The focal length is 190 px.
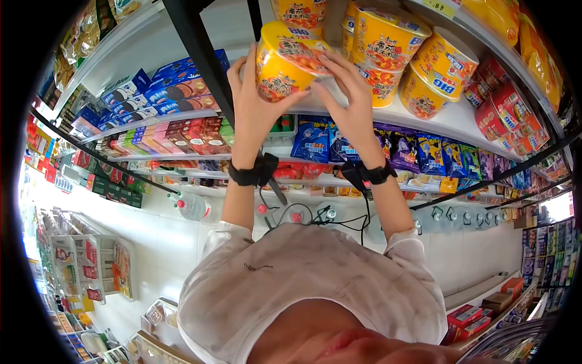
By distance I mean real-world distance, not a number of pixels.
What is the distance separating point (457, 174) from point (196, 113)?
94.9 centimetres

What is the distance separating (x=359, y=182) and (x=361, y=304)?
0.244m

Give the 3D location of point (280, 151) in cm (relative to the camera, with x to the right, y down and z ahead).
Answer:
(-8.8, -13.0, 67.5)

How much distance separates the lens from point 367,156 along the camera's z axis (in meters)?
0.311

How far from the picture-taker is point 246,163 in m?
0.314

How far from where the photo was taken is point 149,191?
169.5cm

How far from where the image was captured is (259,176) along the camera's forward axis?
34.5cm

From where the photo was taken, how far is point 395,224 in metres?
0.365

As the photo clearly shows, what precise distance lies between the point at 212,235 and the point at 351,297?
0.324 meters

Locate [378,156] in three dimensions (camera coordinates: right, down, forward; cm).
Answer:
(13.3, -5.3, 31.2)

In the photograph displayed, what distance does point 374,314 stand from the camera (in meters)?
0.183

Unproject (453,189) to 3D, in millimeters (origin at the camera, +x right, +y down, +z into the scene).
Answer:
(949, 17, 905)

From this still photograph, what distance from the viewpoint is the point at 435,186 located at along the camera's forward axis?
903mm

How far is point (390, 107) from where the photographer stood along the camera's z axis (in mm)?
383

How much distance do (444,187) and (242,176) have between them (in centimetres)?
112.6

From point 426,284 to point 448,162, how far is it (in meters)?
0.615

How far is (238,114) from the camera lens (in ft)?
0.894
